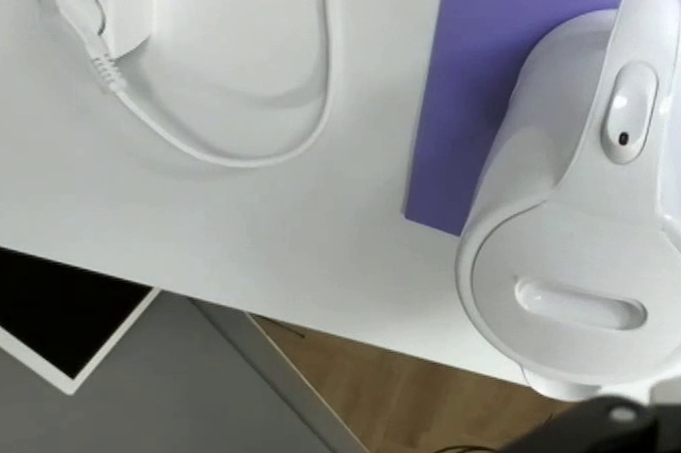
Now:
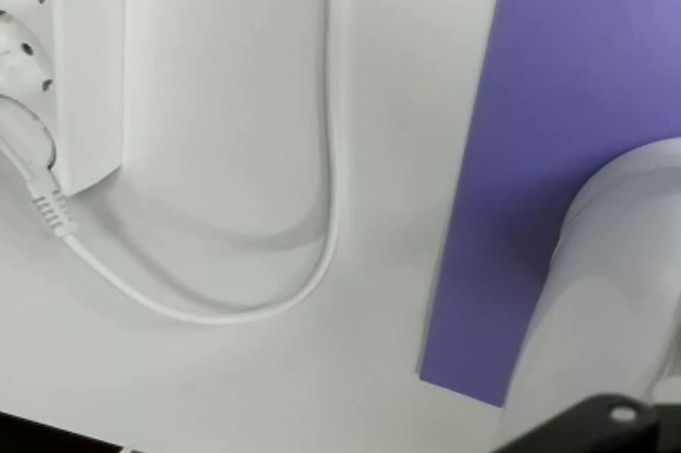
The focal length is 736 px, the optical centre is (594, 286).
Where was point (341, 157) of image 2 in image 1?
[336, 27]
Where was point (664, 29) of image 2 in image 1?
out of view
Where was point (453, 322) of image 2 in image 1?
[431, 167]
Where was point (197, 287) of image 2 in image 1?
[216, 141]
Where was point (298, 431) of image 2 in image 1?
[304, 266]
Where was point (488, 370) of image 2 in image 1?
[453, 206]
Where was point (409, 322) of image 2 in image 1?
[395, 168]
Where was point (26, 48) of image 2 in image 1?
out of view
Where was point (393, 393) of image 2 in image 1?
[383, 230]
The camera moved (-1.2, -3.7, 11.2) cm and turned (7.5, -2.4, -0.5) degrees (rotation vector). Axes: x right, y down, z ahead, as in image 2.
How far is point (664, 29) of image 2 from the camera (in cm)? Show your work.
Match in image 1: out of view, so can't triangulate
Depth ≈ 30.9 cm
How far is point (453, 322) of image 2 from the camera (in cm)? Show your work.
Match in image 1: (431, 167)
Lens distortion: small
Without the rotation = (431, 167) rotated by (-7.5, 2.4, 0.5) degrees = (466, 264)
Shift in y = 264 − 322 = -58 px
Pixels from centre = 264 − 286 = -22 px
Depth = (focal length × move down − pixels from centre × move ahead) / shift = (736 × (-3.7) − (-22) × 11.2) / (-58) = (-2723.2 − (-246.4)) / (-58) = -2476.8 / (-58) = 42.7 cm
